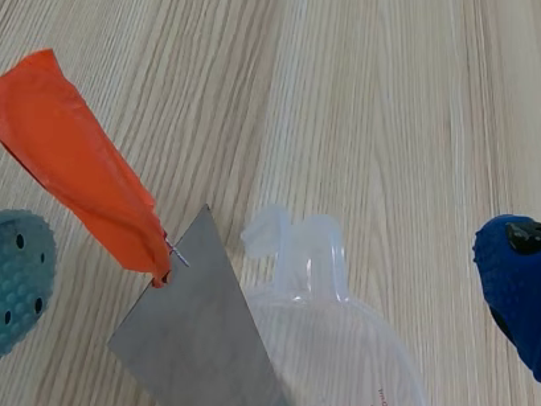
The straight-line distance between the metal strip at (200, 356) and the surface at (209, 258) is 3 centimetres.
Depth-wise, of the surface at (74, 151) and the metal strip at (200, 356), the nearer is the surface at (74, 151).
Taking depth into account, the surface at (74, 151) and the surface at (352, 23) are 33 centimetres apart.
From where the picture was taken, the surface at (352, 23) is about 39 centimetres away.
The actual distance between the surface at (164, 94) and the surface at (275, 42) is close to 9 centimetres.
